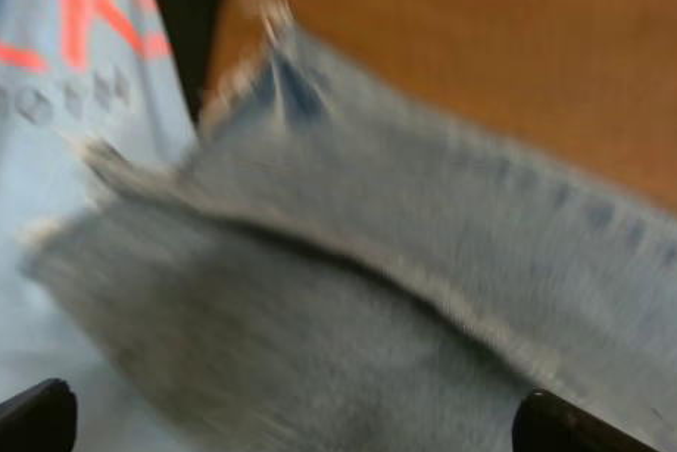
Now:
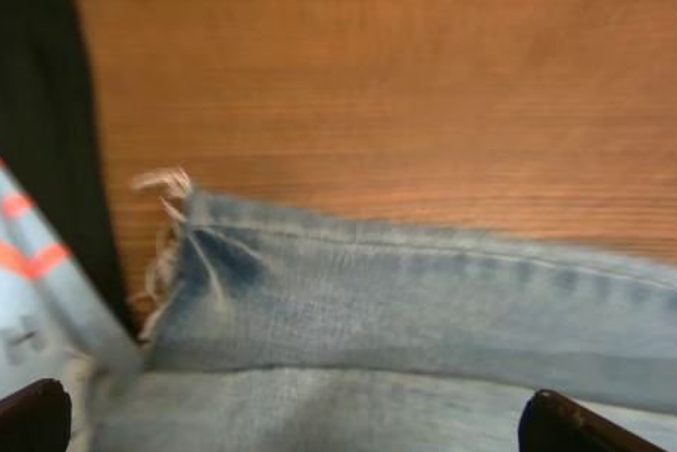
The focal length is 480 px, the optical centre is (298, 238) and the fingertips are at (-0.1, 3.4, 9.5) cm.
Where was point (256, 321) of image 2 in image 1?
[301, 150]
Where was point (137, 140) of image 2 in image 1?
out of view
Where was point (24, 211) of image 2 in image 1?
[148, 5]
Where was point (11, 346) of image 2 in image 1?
[102, 90]
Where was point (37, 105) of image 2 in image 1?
out of view
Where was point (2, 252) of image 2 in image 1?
[122, 25]
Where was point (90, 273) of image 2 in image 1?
[180, 71]
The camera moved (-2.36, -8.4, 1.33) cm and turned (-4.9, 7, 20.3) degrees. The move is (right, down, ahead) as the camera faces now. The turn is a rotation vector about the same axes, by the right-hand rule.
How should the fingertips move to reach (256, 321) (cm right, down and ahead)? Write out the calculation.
Same point in image 1: (301, 150)
Lens distortion: small
With the camera's turn undone = (301, 150) rotated by (4.9, -7, -20.3) degrees = (204, 121)
Disparity in y = 121 - 321 = -200 px
Pixels from centre = 121 - 238 = -117 px
Depth = (focal length * move down - pixels from centre * move ahead) / disparity = (480 * (-8.4) - (-117) * 1.33) / (-200) = (-4032 - (-155.61)) / (-200) = -3876.39 / (-200) = 19.4 cm
Right of the camera = (x - centre x) * depth / focal length = (256 - 298) * 19.4 / 480 = -1.7 cm
Down from the camera = (y - centre y) * depth / focal length = (321 - 238) * 19.4 / 480 = 3.4 cm
Offset = (right, down, depth) - fingertips = (-1.7, 3.4, 19.4) - (-0.1, 3.4, 9.5) = (-1.6, 0.0, 9.9) cm
If I closed now, would that point be between the fingertips? no
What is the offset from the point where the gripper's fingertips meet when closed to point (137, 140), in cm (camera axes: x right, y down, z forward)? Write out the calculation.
Same point in image 1: out of view, so can't triangulate
Depth by eye ~ 21.8 cm
Right of the camera = (x - centre x) * depth / focal length = (137 - 298) * 21.8 / 480 = -7.3 cm
Down from the camera = (y - centre y) * depth / focal length = (140 - 238) * 21.8 / 480 = -4.5 cm
Offset = (right, down, depth) - fingertips = (-7.3, -4.5, 21.8) - (-0.1, 3.4, 9.5) = (-7.2, -7.9, 12.3) cm
If I closed now, would that point be between the fingertips? no
